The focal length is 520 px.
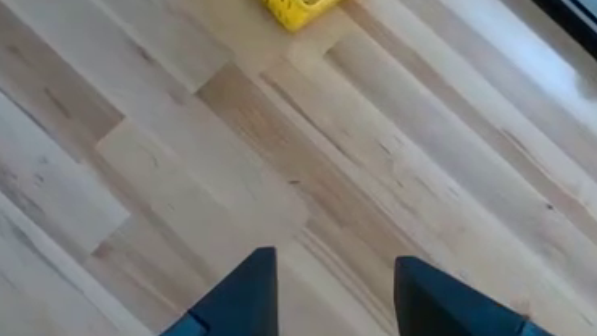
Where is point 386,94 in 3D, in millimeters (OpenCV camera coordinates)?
(68, -56, 405)

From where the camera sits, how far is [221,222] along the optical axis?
350mm

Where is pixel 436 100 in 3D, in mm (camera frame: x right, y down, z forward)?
(109, -52, 413)

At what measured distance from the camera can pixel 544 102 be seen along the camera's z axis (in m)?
0.437

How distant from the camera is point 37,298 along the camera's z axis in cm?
31.2

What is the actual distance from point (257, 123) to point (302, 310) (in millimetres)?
133

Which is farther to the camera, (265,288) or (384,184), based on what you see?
(384,184)

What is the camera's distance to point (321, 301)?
0.350 metres

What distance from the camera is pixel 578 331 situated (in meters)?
0.386

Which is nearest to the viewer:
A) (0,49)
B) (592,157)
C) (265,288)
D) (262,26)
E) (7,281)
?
(265,288)

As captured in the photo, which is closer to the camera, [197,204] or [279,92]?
[197,204]

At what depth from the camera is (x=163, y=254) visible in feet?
1.100

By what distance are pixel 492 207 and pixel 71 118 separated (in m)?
0.309

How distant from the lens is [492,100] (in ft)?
1.396

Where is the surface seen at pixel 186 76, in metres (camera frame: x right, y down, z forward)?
(-0.079, -0.064, 0.373)

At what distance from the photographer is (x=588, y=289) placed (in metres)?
0.397

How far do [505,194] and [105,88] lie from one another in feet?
0.999

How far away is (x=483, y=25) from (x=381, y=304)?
9.88 inches

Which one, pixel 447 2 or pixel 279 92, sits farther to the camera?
pixel 447 2

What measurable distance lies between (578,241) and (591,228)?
1.7cm

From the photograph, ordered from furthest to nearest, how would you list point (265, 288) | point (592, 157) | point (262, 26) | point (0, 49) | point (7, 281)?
point (592, 157) → point (262, 26) → point (0, 49) → point (7, 281) → point (265, 288)

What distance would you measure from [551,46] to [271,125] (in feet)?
0.856

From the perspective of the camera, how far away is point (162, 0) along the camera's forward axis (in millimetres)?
385
